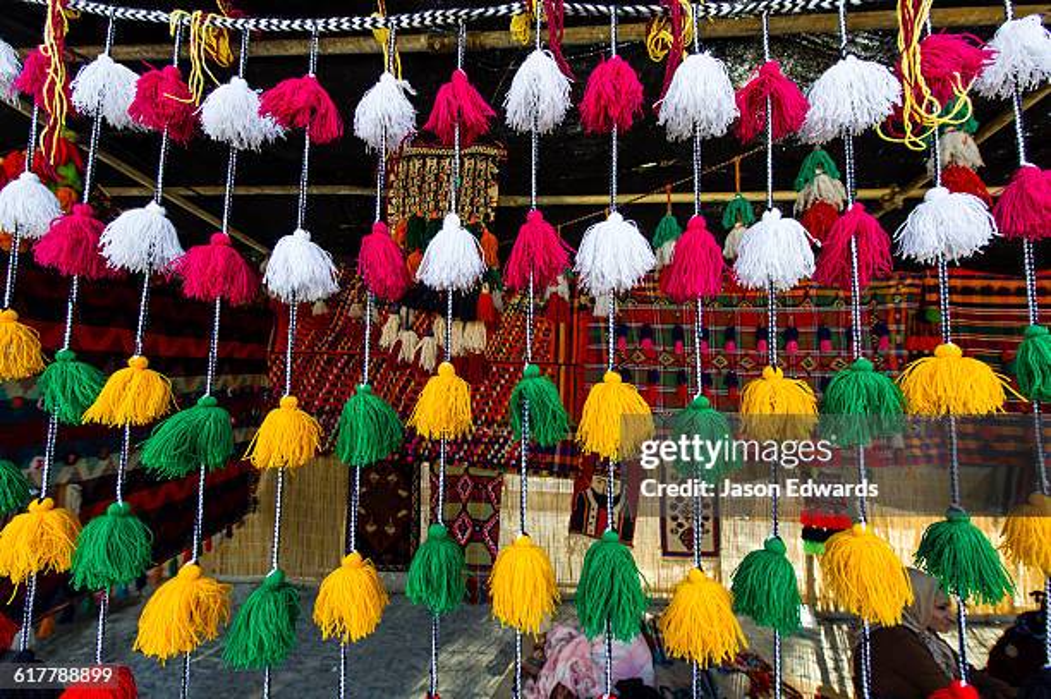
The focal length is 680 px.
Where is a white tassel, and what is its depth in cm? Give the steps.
Location: (849, 100)
Endpoints: (799, 134), (892, 74)
Size in pixels = √((892 - 799)² + (134 - 74)²) = 111 px
Actual size ≈ 11.2 cm
Depth = focal length × actual size / size in pixels = 680 × 11.2 / 111 = 68.6 cm
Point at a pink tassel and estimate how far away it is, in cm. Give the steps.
Location: (864, 249)
Endpoints: (830, 285), (874, 217)
Size in pixels = √((874 - 830)² + (285 - 217)²) = 81 px
Actual size ≈ 8.6 cm
Depth = focal length × actual size / size in pixels = 680 × 8.6 / 81 = 72.2 cm
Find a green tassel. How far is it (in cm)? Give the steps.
Location: (610, 591)
Endpoints: (607, 531), (617, 639)
Size in pixels = √((617 - 607)² + (639 - 531)²) = 108 px
Actual size ≈ 10.9 cm
Depth = focal length × actual size / size in pixels = 680 × 10.9 / 108 = 68.6 cm
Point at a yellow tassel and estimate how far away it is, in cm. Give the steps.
Location: (952, 385)
Endpoints: (899, 380), (1024, 399)
Size in pixels = √((1024 - 899)² + (399 - 380)²) = 126 px
Actual size ≈ 12.2 cm
Depth = focal length × actual size / size in pixels = 680 × 12.2 / 126 = 65.8 cm
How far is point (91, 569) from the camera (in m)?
0.699
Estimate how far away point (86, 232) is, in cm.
78.0
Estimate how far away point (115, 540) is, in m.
0.718
